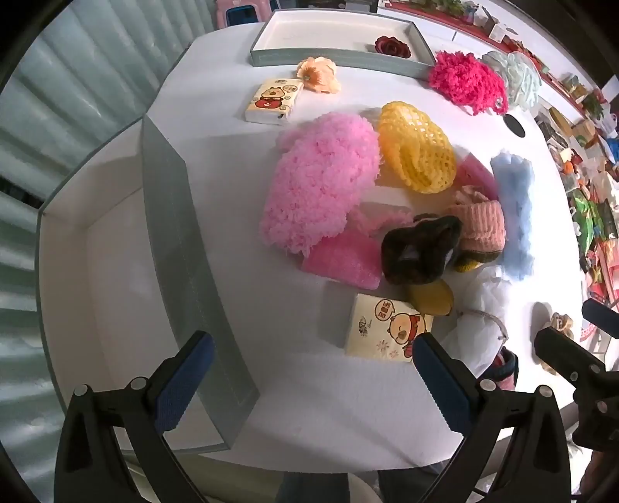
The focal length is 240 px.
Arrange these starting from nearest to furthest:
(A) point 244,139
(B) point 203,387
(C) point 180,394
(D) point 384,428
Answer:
(C) point 180,394
(B) point 203,387
(D) point 384,428
(A) point 244,139

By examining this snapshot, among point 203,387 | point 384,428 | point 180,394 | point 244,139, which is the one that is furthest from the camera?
point 244,139

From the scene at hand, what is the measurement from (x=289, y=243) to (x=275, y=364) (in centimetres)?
12.0

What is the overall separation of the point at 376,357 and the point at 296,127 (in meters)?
0.283

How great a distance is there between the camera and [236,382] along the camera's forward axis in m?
0.178

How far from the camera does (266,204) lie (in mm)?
189

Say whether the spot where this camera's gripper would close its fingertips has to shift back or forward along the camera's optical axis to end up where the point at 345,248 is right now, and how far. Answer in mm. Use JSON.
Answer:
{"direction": "forward", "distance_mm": 82}

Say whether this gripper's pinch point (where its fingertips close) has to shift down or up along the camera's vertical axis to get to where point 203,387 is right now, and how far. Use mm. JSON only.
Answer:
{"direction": "down", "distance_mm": 42}

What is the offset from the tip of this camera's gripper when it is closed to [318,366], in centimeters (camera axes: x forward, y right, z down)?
(9.0, 0.7, 6.6)

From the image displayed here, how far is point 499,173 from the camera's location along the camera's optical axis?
184 millimetres

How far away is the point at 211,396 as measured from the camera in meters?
0.127

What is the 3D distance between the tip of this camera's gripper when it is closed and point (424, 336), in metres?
0.062

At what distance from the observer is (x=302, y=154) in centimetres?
18.0

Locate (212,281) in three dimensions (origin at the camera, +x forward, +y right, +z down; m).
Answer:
(0.230, -0.102, 0.017)

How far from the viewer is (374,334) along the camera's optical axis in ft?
0.672

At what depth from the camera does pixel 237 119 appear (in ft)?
0.920

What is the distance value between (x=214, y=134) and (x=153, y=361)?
30.4 cm

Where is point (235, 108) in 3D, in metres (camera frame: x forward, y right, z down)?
(0.286, -0.113, -0.231)

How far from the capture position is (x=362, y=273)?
21.5 cm

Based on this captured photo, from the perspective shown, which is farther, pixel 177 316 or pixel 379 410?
pixel 379 410

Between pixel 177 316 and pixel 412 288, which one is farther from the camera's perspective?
pixel 412 288

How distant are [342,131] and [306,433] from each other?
0.974 feet

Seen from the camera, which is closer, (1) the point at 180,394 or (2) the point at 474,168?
(1) the point at 180,394

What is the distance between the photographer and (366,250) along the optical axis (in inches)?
8.46

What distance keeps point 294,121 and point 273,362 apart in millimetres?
291

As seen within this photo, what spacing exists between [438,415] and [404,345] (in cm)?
11.3

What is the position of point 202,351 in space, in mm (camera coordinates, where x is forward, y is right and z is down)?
(94, -49, 39)
